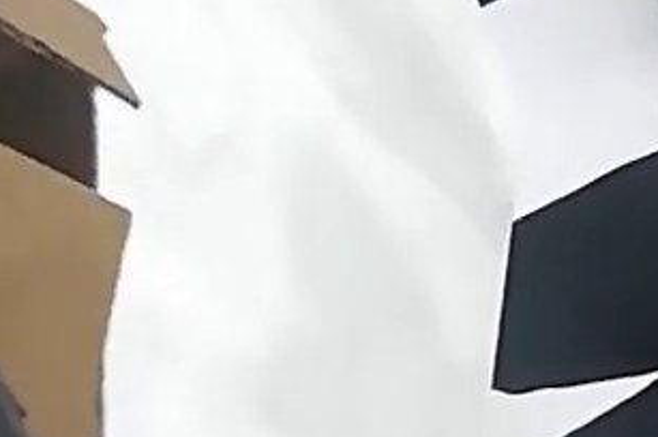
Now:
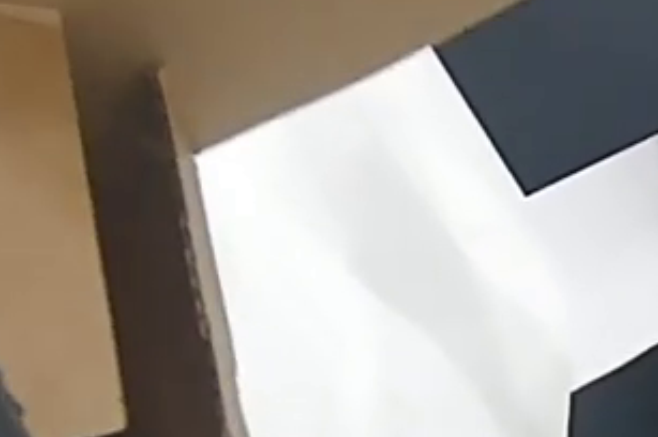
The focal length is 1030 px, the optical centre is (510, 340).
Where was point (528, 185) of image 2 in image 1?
out of view
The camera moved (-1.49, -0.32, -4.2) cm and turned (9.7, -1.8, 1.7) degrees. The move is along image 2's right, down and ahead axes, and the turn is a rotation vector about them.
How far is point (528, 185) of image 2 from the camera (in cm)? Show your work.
In image 1: out of view, so can't triangulate
Estimated depth ≈ 128.4 cm
